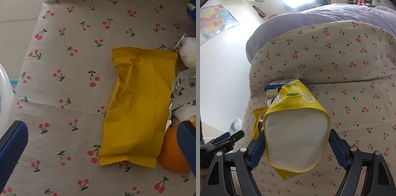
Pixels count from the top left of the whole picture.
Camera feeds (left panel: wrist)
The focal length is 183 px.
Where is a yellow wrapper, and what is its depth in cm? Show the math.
Pixel: (139, 108)
Edges: (108, 104), (170, 112)
Size in pixels = sqrt((170 - 108)^2 + (112 - 104)^2) = 63 px
True size: about 6.0 cm
Depth = focal length * true size / size in pixels = 183 * 6.0 / 63 = 17.4 cm
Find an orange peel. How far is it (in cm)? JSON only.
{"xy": [173, 152], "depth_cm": 14.5}
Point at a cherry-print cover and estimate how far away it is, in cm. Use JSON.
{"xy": [80, 52], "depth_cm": 20.9}
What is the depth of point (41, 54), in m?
0.20
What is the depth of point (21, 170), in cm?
14.7
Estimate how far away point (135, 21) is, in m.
0.24
